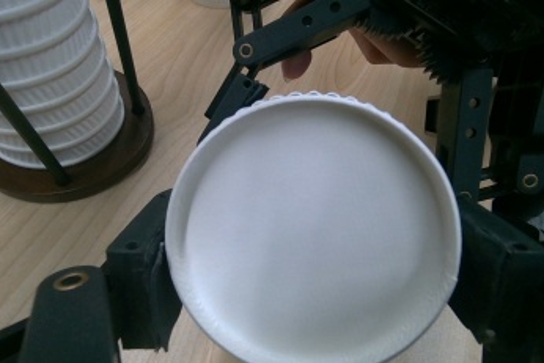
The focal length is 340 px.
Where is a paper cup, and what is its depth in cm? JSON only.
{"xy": [313, 223], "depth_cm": 7.5}
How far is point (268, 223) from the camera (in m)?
0.076
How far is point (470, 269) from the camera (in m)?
0.076
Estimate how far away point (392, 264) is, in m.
0.074
